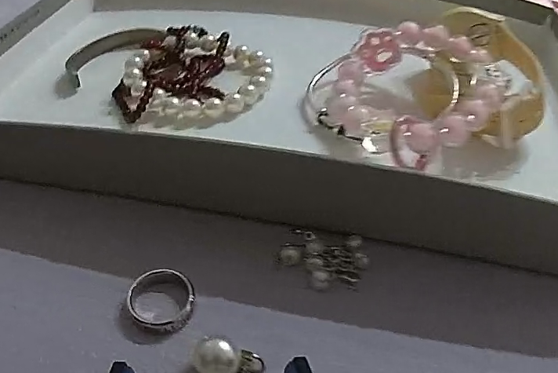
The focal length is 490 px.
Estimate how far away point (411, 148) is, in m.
0.17
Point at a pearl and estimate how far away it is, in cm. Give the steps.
Position in the image: (213, 360)
Edge pixels: (191, 359), (240, 359)
Span in the image = 240 - 191 = 49 px
Actual span ≈ 1.4 cm
Depth = focal length * actual span / span in the image = 490 * 1.4 / 49 = 14.0 cm
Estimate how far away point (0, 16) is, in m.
0.36
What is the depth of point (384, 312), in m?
0.14
